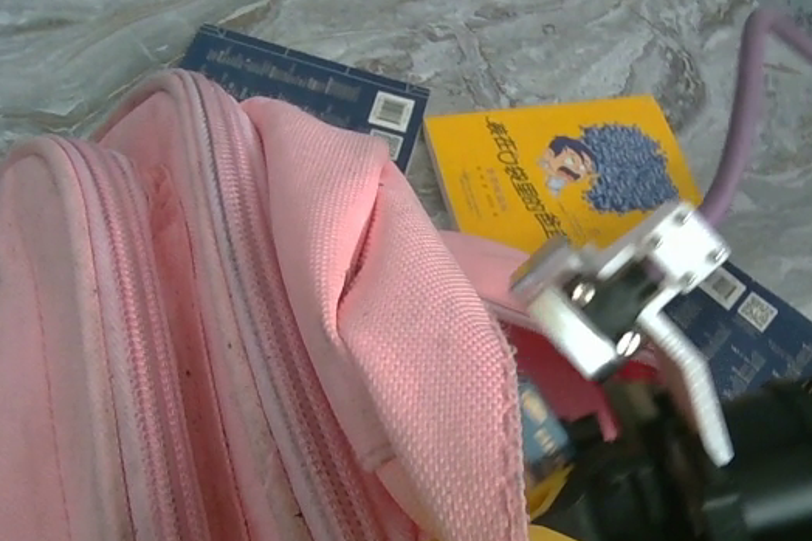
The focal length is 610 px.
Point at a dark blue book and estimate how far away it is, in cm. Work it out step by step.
Position in the image: (350, 98)
Edge pixels: (195, 34), (418, 131)
Size in the image = √((418 − 195)² + (131 − 34)²) = 243 px
Physical size ≈ 18.9 cm
Distance from the camera = focal length × physical size ÷ size in the image = 610 × 18.9 ÷ 243 = 47.4 cm
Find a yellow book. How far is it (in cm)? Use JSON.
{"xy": [578, 171], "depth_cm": 48.9}
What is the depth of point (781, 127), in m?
0.58
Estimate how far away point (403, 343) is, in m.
0.08
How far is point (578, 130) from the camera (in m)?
0.51
